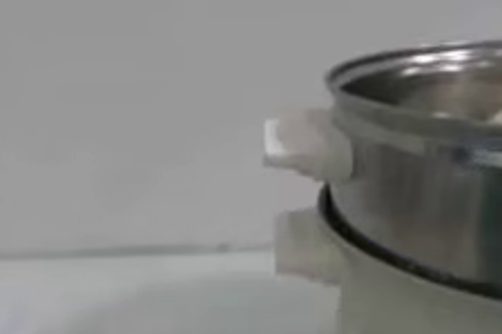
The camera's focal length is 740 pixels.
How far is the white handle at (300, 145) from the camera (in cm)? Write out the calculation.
Physical size ≈ 4.5 cm
Opposite edges: (264, 145), (349, 145)
Size in the image = 349 - 264 = 85 px
Depth = focal length · physical size / size in the image = 740 · 4.5 / 85 = 39.2 cm
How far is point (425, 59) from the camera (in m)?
0.487
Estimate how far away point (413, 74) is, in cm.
47.9
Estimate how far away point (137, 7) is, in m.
0.657
